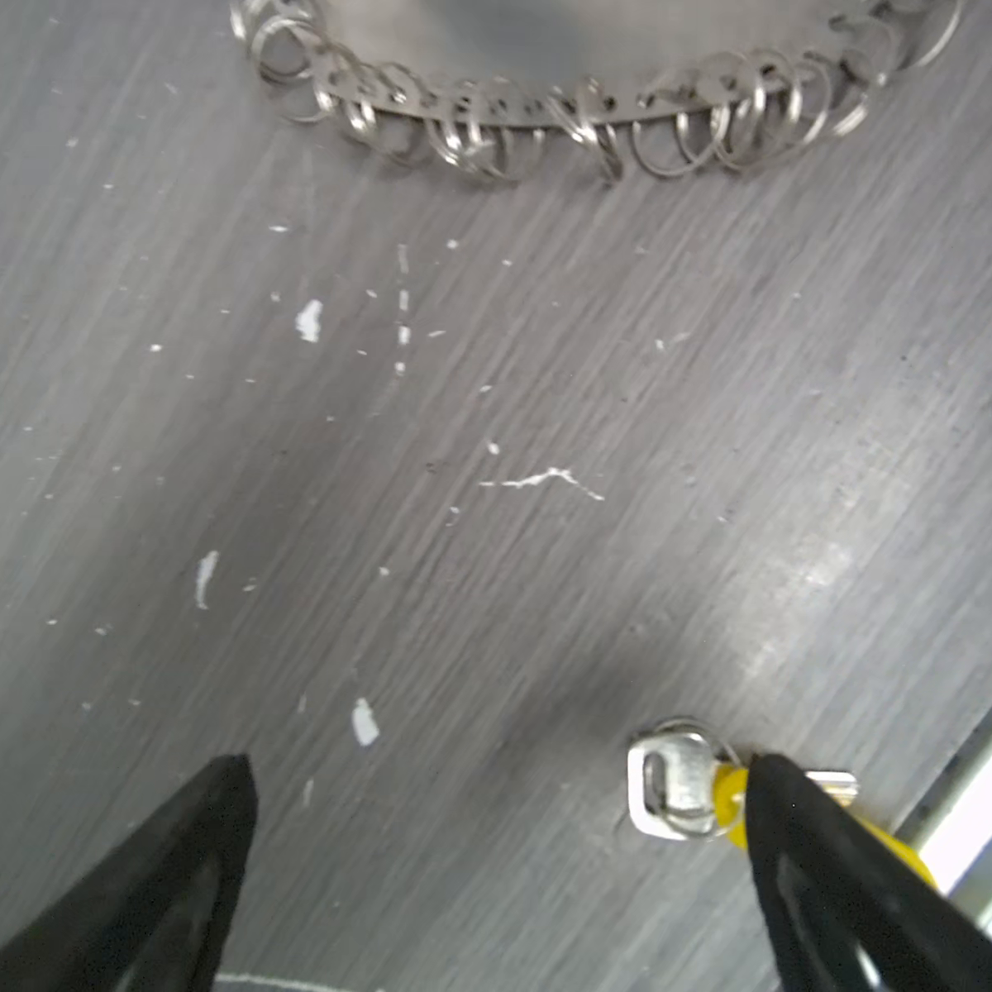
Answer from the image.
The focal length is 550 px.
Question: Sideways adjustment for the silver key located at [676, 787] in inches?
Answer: right 2

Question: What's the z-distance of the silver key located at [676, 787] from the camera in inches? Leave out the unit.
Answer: 5

